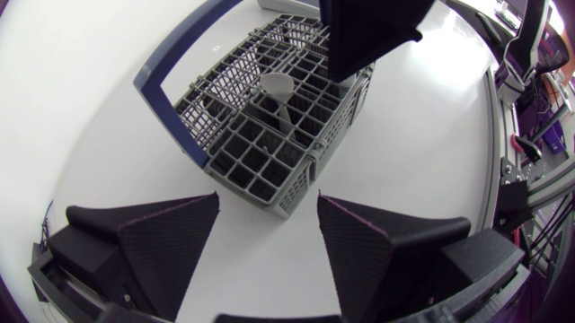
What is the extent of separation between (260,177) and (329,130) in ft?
0.216

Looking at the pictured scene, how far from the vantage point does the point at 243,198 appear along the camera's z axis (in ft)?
0.469

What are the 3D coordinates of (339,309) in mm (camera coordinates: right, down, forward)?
(73, 200, 181)

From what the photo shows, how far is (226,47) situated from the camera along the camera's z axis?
0.419 meters

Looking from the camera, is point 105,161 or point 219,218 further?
point 105,161

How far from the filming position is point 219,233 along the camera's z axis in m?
0.245

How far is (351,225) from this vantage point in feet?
0.209

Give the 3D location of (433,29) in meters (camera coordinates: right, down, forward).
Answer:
(0.438, -0.333, 0.379)

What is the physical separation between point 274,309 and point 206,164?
7.79 inches

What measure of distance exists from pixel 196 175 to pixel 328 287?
0.241 meters

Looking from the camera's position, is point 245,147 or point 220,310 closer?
point 245,147

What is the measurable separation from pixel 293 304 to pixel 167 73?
26.4cm

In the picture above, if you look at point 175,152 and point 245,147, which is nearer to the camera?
point 245,147

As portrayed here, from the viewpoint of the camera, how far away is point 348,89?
0.170 metres

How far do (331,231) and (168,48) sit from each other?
120mm

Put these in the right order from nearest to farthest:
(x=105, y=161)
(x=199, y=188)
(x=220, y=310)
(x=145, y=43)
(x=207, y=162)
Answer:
1. (x=207, y=162)
2. (x=220, y=310)
3. (x=199, y=188)
4. (x=105, y=161)
5. (x=145, y=43)

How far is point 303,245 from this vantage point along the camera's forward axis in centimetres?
22.6

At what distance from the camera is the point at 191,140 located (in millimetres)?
133

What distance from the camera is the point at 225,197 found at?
0.874ft

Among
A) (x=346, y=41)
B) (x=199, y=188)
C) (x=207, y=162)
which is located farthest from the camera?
(x=199, y=188)

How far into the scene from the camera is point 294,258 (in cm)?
22.0

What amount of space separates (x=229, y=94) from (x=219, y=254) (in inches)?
7.85

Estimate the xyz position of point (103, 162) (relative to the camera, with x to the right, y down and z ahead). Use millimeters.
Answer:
(-399, 38, 335)
